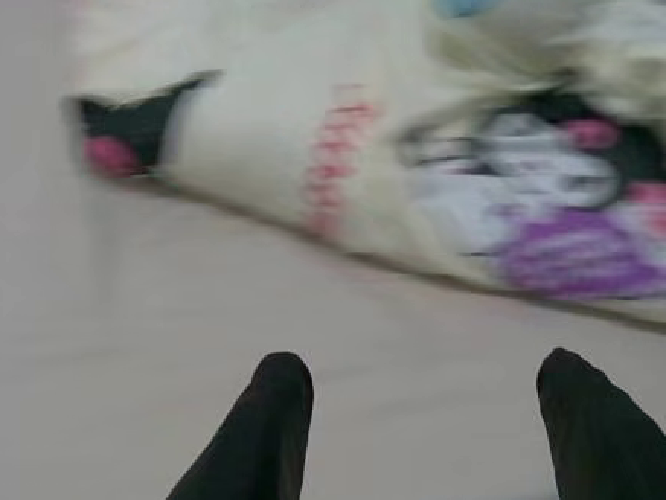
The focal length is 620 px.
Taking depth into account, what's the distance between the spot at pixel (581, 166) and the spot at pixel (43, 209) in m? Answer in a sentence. It's about 0.425 meters.
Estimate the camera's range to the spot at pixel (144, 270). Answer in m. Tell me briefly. About 0.481 meters from the camera.
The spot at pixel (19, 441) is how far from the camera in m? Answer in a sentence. The depth is 0.395 meters.
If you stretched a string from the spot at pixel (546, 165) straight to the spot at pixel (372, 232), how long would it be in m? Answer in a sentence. I'd say 0.139 meters.
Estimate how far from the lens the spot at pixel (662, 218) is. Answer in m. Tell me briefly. Somewhere near 0.429 meters.
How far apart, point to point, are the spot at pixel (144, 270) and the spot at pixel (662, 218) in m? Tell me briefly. Around 0.383 meters, point to point.
